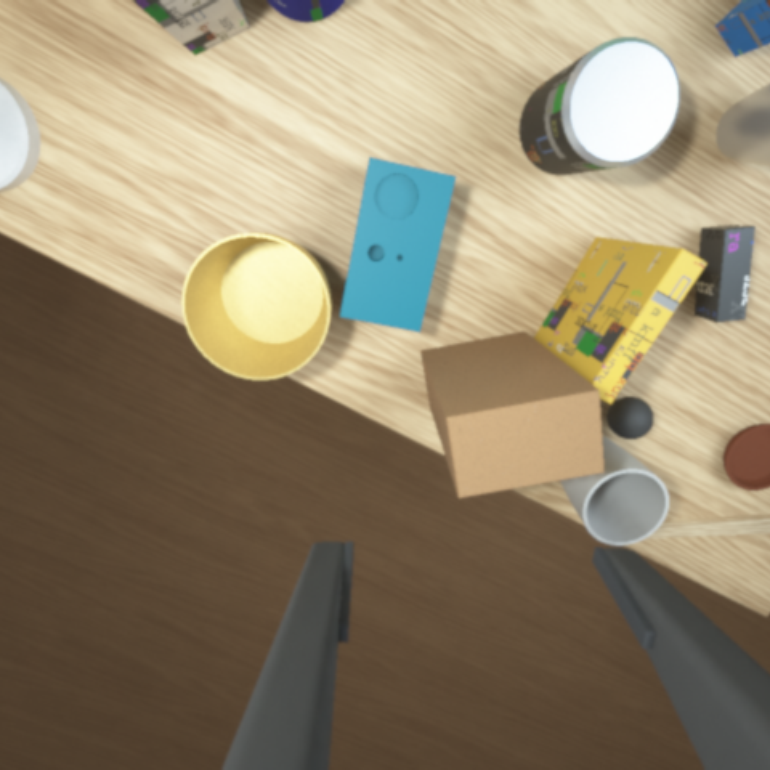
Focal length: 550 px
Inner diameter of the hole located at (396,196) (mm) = 32
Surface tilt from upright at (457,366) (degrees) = 0
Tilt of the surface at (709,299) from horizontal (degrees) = 89
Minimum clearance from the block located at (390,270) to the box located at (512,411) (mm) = 30
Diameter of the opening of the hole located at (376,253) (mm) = 13
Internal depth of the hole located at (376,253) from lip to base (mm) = 11
